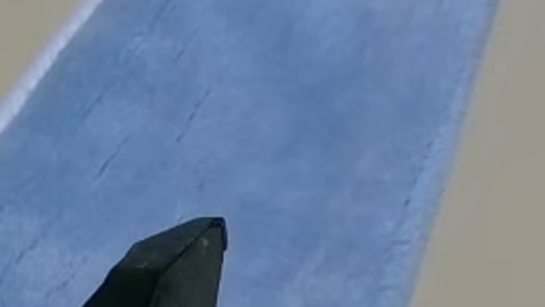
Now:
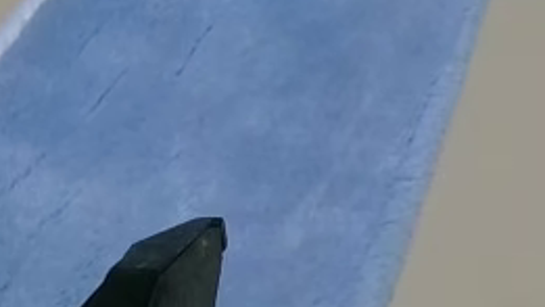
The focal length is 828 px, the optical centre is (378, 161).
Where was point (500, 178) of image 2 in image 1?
[503, 201]
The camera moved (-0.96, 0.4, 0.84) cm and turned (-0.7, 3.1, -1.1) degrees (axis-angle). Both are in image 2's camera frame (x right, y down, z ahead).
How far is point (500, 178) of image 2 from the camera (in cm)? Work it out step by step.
In image 1: (503, 201)
Lens distortion: small
Without the rotation = (503, 201) rotated by (0.7, -3.1, 1.1) degrees = (457, 193)
Parallax in x = 457 - 500 = -43 px
Pixels from centre = 457 - 378 = 79 px
Depth = (focal length * move right - pixels from centre * move ahead) / parallax = (828 * (-0.96) - 79 * 0.84) / (-43) = (-794.88 - 66.36) / (-43) = -861.24 / (-43) = 20.0 cm
